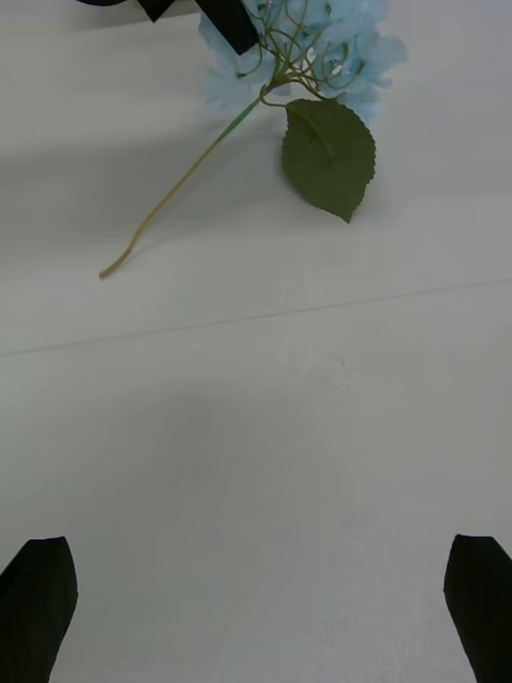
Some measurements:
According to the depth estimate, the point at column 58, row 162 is 44cm from the camera.
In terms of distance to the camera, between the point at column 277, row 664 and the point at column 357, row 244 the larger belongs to the point at column 357, row 244.
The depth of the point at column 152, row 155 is 43cm.
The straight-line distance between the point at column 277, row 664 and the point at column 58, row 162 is 49cm.
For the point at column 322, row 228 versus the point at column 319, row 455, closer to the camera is the point at column 319, row 455.
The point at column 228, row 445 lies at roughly 32cm from the camera.
